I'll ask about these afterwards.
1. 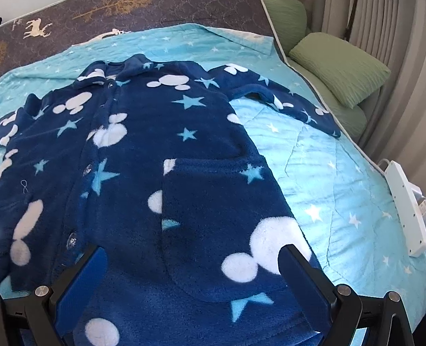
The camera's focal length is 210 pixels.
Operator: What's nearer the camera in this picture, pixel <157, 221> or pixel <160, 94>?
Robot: pixel <157, 221>
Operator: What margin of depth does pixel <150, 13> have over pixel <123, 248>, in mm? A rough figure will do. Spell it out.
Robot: six hundred millimetres
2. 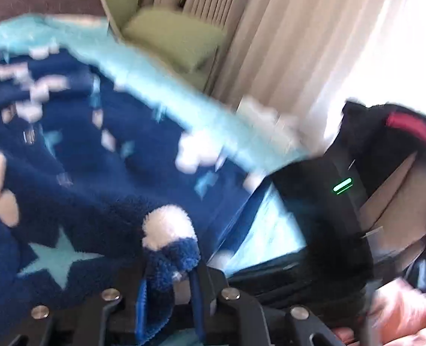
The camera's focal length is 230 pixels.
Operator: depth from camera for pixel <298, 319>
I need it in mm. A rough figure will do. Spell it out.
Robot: sixty-four millimetres
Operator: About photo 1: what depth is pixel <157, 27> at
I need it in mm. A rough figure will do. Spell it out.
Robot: seven hundred fifty-one millimetres
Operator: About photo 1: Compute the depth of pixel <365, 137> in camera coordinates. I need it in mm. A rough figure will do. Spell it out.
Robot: eight hundred sixty-nine millimetres
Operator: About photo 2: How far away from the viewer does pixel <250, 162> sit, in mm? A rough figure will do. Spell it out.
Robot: four hundred seventy millimetres
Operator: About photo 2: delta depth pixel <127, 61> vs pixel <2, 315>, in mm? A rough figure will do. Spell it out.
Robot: six hundred twenty-seven millimetres
